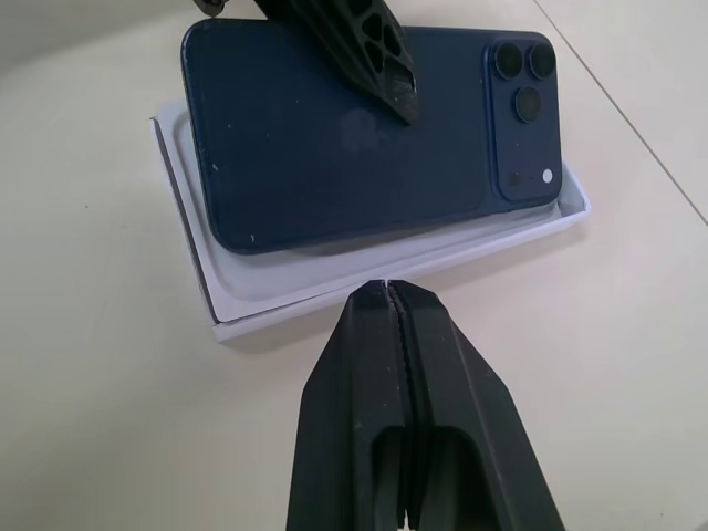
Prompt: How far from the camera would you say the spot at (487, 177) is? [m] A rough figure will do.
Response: 0.18 m

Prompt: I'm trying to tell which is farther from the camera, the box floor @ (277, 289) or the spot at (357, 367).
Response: The box floor @ (277, 289)

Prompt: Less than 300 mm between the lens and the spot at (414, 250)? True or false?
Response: True

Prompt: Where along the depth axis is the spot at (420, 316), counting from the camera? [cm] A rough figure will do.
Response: 7 cm

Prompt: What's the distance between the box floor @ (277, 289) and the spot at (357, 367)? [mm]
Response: 94 mm

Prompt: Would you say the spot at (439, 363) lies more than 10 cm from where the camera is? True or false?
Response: False

